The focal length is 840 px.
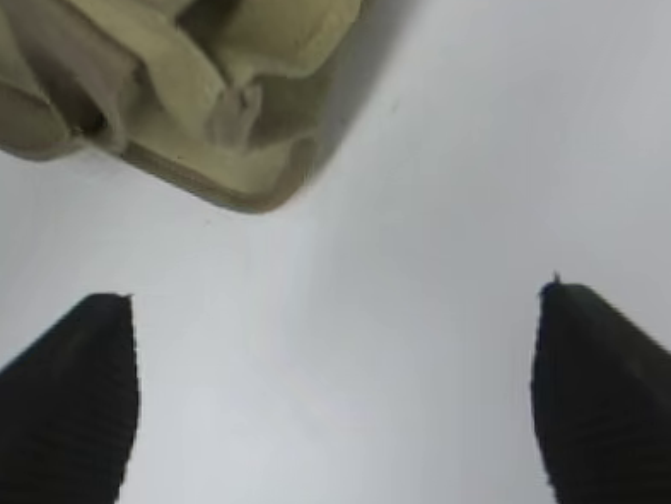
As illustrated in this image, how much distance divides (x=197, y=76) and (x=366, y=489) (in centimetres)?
24.2

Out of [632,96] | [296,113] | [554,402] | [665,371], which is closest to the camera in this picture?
[665,371]

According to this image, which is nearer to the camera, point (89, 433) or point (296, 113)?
point (89, 433)

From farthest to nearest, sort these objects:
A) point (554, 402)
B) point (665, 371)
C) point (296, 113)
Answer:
point (296, 113)
point (554, 402)
point (665, 371)

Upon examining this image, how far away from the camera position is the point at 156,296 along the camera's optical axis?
40.3 centimetres

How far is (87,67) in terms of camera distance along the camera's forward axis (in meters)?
0.243

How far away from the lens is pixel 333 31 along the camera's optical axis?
24.2 cm

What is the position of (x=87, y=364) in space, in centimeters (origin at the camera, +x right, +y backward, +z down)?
(-2.9, -10.1, 1.3)

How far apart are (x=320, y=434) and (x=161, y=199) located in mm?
134

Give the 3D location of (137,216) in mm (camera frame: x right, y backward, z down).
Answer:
(-95, -404, -17)

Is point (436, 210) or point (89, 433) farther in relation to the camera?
point (436, 210)

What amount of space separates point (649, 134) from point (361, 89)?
138 millimetres

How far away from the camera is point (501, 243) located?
0.396m

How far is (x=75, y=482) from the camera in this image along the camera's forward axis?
100mm

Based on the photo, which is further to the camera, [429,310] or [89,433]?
[429,310]

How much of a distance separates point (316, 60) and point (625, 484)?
0.569ft

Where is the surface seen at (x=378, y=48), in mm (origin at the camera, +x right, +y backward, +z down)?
(21, -400, -99)

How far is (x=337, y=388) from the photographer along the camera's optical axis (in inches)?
15.69

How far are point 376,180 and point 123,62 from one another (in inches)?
7.38

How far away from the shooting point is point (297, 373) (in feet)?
1.311

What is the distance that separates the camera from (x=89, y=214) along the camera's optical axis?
405 mm

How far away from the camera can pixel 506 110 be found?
396 millimetres

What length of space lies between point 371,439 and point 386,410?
0.59 inches
